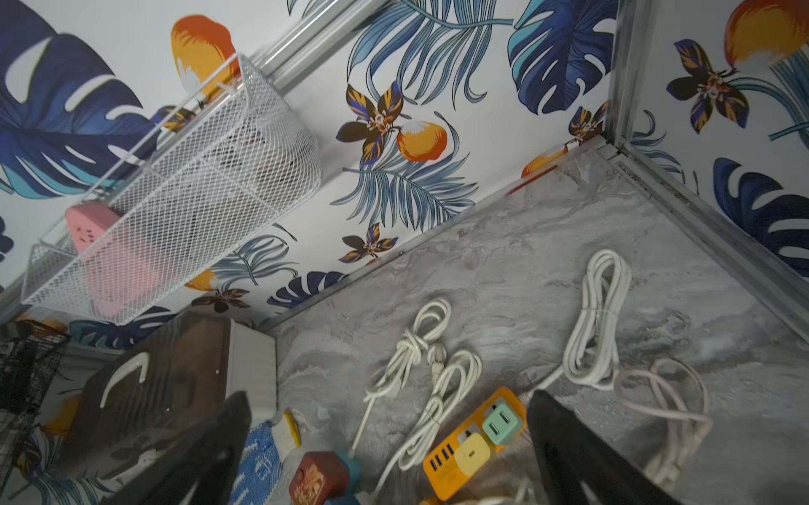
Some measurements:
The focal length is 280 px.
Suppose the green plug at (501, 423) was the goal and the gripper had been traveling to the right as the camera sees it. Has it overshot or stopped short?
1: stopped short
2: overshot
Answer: 1
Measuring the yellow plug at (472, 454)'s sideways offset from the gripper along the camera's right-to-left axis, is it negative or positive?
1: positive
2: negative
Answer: 2
